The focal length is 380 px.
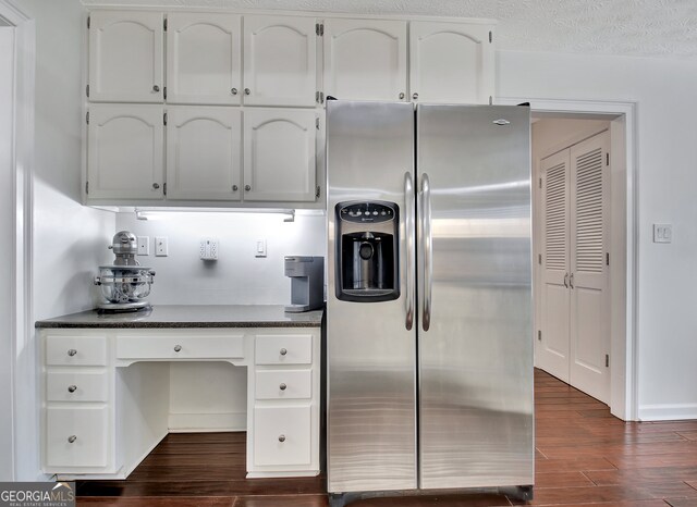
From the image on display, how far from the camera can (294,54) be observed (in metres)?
2.10

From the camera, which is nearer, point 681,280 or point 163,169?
point 163,169

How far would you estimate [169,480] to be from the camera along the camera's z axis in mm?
1860

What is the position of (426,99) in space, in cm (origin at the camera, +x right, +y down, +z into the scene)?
(44, -86, 212)

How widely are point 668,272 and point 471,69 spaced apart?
6.33ft

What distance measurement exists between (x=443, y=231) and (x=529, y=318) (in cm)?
55

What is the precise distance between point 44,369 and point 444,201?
1.97 meters

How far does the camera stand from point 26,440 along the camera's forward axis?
167 centimetres

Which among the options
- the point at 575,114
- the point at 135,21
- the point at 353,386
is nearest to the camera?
the point at 353,386

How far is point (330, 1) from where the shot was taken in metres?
2.02

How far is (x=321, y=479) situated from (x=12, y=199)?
191 centimetres

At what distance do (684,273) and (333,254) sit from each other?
253 centimetres

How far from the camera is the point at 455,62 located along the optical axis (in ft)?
7.01

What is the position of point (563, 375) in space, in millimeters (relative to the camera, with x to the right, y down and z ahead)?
(1926, 1097, 3385)

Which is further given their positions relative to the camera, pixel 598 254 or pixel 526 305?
pixel 598 254

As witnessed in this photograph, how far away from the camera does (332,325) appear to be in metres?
1.63

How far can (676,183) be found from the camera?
257cm

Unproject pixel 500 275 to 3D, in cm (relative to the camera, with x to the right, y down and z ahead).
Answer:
(67, 10, 166)

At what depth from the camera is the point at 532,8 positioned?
6.72 feet

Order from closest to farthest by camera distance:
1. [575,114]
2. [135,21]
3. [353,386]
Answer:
[353,386] → [135,21] → [575,114]

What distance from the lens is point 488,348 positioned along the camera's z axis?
1661 millimetres

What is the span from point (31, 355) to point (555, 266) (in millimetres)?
3834
